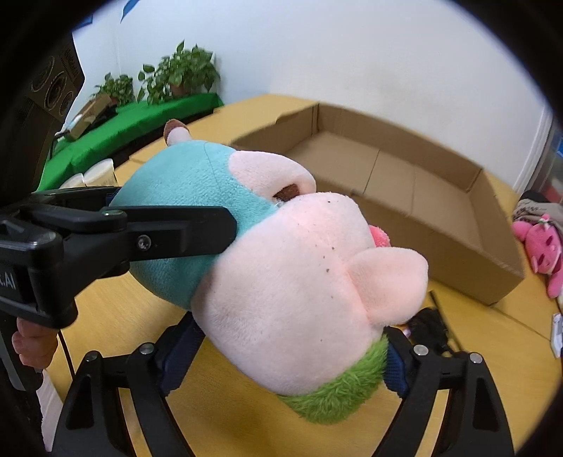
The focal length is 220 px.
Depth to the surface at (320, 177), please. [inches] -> Approximately 8.2 inches.
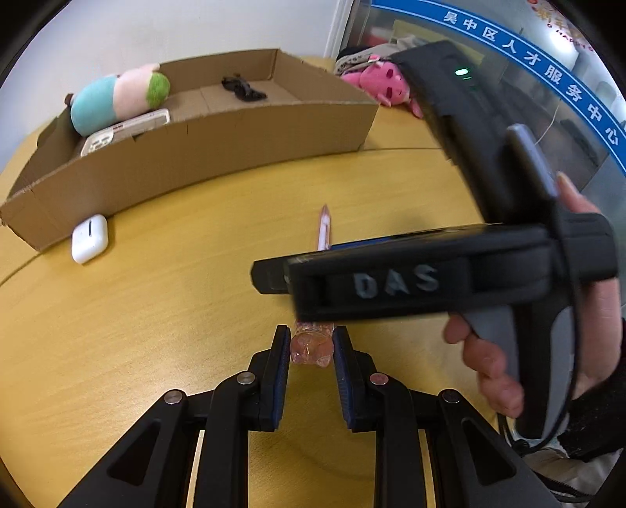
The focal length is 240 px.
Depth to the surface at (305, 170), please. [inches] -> Approximately 10.1 inches.
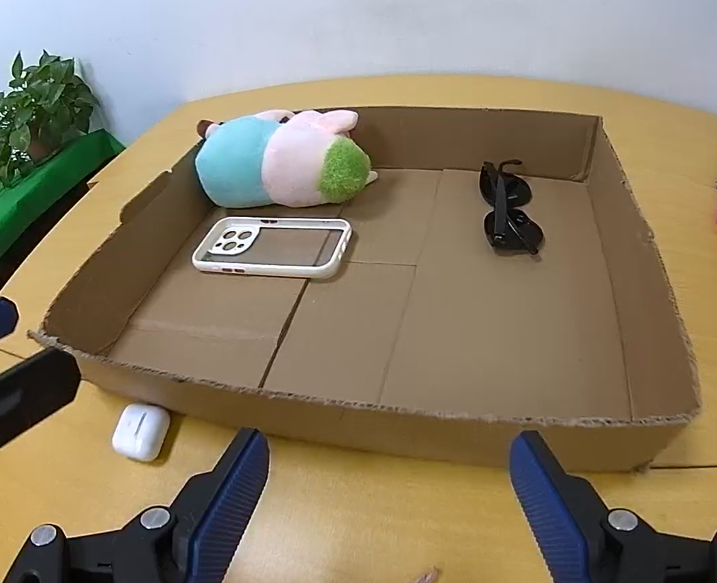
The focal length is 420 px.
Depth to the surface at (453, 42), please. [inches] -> Approximately 28.7 inches.
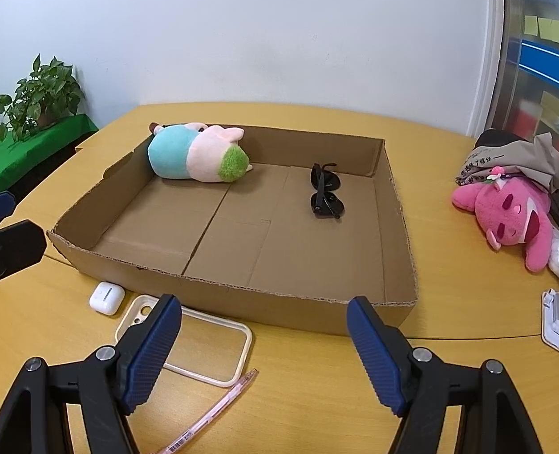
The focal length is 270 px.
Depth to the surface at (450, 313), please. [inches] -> Approximately 11.5 inches.
